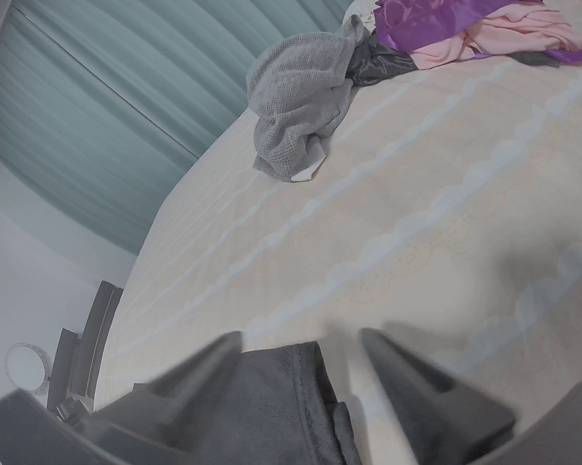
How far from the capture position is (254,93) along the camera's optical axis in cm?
24.4

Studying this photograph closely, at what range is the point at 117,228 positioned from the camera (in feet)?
5.915

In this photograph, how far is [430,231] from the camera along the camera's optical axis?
4.14 inches

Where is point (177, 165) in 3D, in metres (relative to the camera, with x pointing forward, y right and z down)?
(1.431, -0.885, -0.519)

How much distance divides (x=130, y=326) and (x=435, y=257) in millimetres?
675

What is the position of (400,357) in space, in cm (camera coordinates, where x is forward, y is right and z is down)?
(7.1, 4.6, 5.3)

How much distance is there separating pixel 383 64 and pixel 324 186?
0.669ft

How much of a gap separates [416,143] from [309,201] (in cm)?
11.0

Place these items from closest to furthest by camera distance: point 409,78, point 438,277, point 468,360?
point 468,360, point 438,277, point 409,78

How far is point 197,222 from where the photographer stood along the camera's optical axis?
0.416m

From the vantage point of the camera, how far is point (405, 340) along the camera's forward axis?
0.087 metres

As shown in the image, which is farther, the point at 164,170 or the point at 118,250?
the point at 118,250

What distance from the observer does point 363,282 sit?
12.0 centimetres

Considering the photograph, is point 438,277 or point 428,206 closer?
point 438,277

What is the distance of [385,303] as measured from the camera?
104mm

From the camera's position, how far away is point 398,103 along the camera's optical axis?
7.14 inches

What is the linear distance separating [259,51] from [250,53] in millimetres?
54

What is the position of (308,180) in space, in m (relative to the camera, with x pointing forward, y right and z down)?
(0.215, 0.019, -0.055)

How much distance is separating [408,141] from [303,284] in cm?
14.7

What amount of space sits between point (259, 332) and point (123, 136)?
177.9 cm

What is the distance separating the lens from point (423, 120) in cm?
14.7

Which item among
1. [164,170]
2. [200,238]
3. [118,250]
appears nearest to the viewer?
[200,238]
